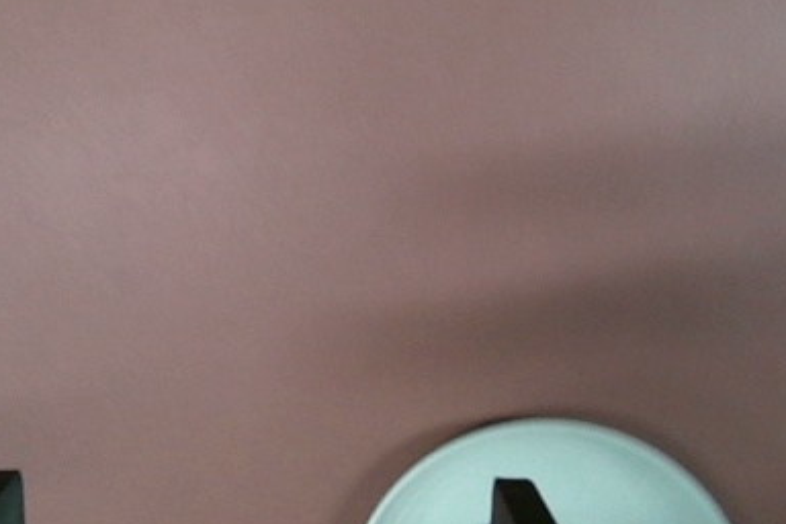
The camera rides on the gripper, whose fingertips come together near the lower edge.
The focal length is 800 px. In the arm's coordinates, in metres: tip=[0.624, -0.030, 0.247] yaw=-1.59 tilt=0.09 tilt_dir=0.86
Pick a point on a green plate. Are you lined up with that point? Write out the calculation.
Green plate: at (610, 486)
Spot straight below the gripper: (324, 320)
Offset right in the image: about 0.146 m
Offset up in the image: about -0.087 m
Image right, in the arm's axes = (cos(yaw), sin(yaw)) = (cos(-1.59), sin(-1.59)) = (-0.019, -1.000)
Image up, in the arm's axes = (-sin(yaw), cos(yaw)) = (1.000, -0.019)
Move = offset right * image right + offset up * image up = 0.146 * (-0.019, -1.000) + (-0.087) * (1.000, -0.019) = (-0.090, -0.144) m
Goal = tip + move = (0.624, -0.030) + (-0.090, -0.144) = (0.534, -0.174) m
Distance to move = sqrt((-0.090)^2 + (-0.144)^2) = 0.170 m
Lined up (within 0.02 m)? 0.170 >= 0.02, so no
